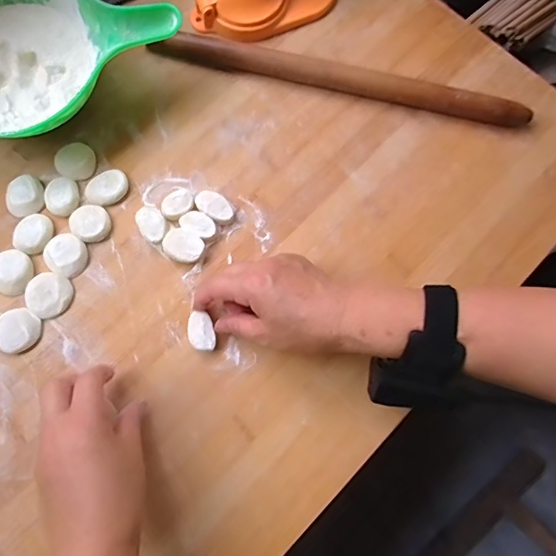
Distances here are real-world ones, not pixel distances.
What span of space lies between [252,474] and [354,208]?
0.834ft

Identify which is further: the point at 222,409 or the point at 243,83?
the point at 243,83

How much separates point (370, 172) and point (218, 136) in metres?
0.156

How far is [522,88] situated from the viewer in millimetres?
466

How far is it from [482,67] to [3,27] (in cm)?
49.3

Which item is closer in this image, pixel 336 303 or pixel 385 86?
pixel 336 303

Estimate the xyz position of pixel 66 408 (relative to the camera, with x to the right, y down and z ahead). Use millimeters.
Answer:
(-152, 92, 318)

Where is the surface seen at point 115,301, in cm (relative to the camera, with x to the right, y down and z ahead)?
(-15.0, 2.0, 40.2)

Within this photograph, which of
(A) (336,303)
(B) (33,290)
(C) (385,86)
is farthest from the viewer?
(C) (385,86)

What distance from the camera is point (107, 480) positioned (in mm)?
305

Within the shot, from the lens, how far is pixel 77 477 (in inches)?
11.72

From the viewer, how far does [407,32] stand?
0.469 meters

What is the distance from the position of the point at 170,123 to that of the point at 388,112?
0.733 feet

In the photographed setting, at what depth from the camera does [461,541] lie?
0.691 meters

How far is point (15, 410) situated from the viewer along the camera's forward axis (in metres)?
0.381

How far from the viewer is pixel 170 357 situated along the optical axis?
1.315 feet

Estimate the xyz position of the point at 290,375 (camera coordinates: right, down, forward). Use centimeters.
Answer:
(0.9, 8.3, 40.9)

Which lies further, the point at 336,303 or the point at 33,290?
the point at 33,290

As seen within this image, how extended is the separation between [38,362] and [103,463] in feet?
0.439

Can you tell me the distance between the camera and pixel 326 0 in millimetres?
460

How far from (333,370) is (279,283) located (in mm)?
109

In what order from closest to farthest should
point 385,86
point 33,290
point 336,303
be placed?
point 336,303 < point 33,290 < point 385,86

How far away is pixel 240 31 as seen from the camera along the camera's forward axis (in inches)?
17.50
